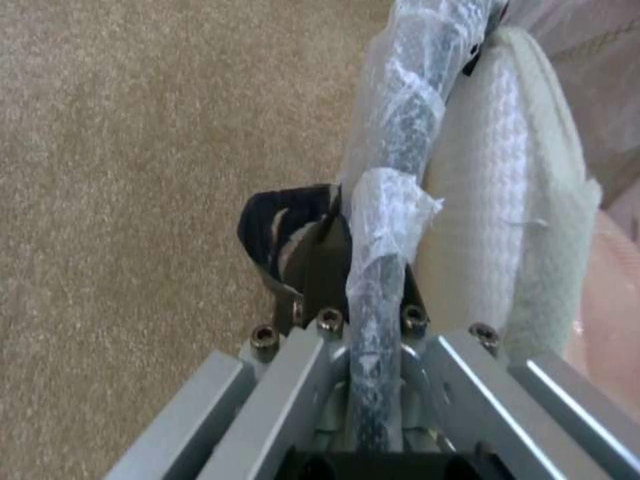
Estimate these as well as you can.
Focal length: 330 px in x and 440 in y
Guess how far the spot at x=155, y=97 is from the lens. (Unit: cm) No need to be exact. Just the number.
34

What depth would a depth sensor at the camera report for the spot at x=505, y=442? (Unit: cm) No need to be exact. Just the number.
7

Distance from the spot at x=461, y=218 to the spot at x=463, y=426? (Unit: cm) No need to be exact. Just the number.
9

Find the distance between the spot at x=111, y=55 and the camera. (Unit: cm) No need to be exact. Just the number.
34

What's the distance from my viewpoint to the spot at x=317, y=251? (Unit: cm) No need to be exact. Just the number.
13

